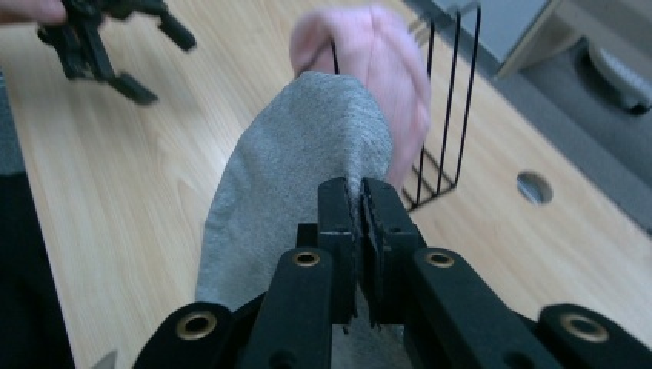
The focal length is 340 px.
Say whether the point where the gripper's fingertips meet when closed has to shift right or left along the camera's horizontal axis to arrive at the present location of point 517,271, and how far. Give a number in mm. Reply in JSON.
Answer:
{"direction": "right", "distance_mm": 201}

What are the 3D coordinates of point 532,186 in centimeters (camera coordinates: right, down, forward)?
(27.3, 0.3, 43.7)

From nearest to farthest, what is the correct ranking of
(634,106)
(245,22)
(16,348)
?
1. (16,348)
2. (245,22)
3. (634,106)

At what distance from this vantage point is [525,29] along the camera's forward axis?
4.219 ft

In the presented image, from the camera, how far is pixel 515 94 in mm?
1429

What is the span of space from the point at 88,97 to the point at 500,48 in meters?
1.51

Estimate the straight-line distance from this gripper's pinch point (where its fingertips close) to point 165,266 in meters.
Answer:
0.26

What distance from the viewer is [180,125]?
1.294 feet

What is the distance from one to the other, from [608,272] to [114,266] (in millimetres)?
522

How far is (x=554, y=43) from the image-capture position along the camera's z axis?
147.4cm

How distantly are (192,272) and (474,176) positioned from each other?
1.125 feet

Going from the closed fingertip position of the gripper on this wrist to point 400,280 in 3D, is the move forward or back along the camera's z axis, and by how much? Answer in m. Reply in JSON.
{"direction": "back", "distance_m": 0.036}

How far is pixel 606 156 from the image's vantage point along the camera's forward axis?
1313mm

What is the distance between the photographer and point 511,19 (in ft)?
4.31

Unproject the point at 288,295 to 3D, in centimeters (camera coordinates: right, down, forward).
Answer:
(-0.6, 1.9, 5.8)

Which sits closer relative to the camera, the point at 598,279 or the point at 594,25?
the point at 598,279

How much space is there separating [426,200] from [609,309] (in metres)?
0.22

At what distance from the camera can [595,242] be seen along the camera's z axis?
0.40 meters

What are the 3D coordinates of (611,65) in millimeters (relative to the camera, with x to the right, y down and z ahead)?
(1248, -519, 1448)

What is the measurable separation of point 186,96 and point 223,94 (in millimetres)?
45

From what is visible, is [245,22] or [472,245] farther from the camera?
[245,22]

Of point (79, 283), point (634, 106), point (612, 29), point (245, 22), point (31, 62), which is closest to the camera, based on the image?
point (79, 283)

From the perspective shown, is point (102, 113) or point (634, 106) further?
point (634, 106)

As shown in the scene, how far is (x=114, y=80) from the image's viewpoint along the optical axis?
29.9 centimetres

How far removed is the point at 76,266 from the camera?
0.30 m

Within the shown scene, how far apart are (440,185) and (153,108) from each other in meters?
0.35

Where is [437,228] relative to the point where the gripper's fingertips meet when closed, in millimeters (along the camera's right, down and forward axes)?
(117, 43, 263)
